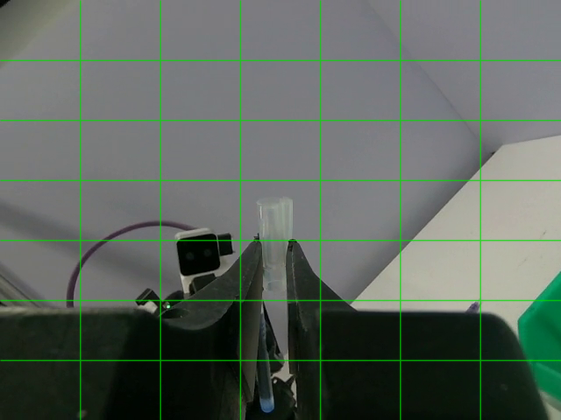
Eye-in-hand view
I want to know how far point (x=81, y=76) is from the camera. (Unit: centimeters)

Close to 70.8 cm.

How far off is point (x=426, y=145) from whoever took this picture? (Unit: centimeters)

Its depth is about 87.4 cm.

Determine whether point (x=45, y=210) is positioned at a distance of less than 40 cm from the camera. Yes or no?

No.

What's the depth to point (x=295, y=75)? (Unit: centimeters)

About 80.1 cm from the camera.

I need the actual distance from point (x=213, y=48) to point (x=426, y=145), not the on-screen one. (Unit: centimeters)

It's about 56.6 cm.

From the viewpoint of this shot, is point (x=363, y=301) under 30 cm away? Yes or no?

No.

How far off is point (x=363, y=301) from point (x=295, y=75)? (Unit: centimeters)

approx 54.0 cm

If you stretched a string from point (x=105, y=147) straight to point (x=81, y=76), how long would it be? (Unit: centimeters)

Estimated: 15.3 cm.

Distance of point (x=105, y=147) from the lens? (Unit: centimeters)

I'd estimate 72.2 cm.

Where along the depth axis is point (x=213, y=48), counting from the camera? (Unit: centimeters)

Around 76.0 cm.

